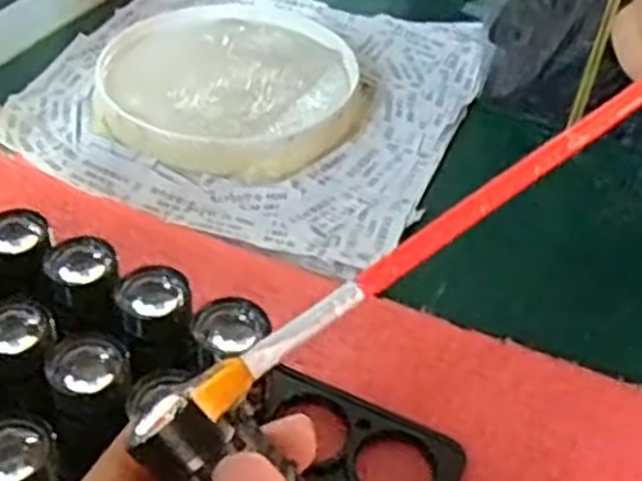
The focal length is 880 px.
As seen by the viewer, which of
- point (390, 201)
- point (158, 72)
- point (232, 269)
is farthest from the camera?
point (158, 72)

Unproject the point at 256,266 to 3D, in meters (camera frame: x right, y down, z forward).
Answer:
(-0.023, 0.010, 0.319)

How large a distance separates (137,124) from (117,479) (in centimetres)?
21.1

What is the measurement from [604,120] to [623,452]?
0.387ft

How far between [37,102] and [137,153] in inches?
2.72

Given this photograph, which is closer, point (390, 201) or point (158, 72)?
point (390, 201)

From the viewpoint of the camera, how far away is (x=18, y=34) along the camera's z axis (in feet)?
1.49

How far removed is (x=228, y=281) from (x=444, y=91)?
16.9 centimetres

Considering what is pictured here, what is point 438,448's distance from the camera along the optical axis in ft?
0.87

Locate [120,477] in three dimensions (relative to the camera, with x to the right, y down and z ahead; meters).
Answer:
(-0.042, 0.050, 0.183)

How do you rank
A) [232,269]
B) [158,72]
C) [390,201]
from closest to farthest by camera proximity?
[232,269] < [390,201] < [158,72]

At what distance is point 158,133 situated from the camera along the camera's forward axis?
361 millimetres

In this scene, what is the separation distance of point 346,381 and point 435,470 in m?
0.04

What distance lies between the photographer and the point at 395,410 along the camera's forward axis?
0.910 ft

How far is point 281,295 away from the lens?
310 millimetres

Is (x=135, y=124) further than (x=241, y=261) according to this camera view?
Yes

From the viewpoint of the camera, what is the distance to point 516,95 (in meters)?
0.41

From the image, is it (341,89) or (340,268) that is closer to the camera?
(340,268)

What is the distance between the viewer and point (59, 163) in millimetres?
370

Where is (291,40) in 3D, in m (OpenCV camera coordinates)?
(-0.014, -0.097, 0.424)

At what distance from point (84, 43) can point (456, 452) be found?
290 millimetres

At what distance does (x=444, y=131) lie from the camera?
15.78 inches

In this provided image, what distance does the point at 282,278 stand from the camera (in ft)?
1.04
